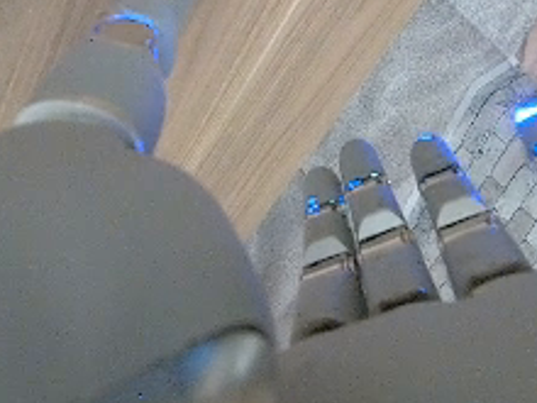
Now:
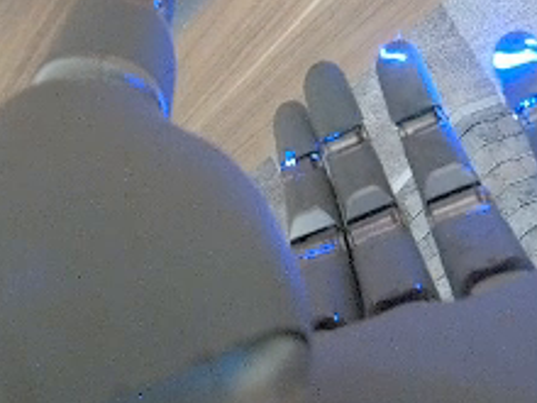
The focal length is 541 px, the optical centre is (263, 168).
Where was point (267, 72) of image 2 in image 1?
[277, 62]
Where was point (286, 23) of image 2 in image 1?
[286, 1]
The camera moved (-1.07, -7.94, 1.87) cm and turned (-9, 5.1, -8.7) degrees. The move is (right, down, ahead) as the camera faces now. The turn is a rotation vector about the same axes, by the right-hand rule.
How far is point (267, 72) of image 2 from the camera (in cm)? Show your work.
In image 1: (277, 62)
Lens distortion: small, but non-square pixels can throw off triangulation
Depth by eye ≈ 38.4 cm
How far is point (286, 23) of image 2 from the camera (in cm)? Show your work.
In image 1: (286, 1)
Lens distortion: small, but non-square pixels can throw off triangulation
Depth by eye ≈ 33.6 cm
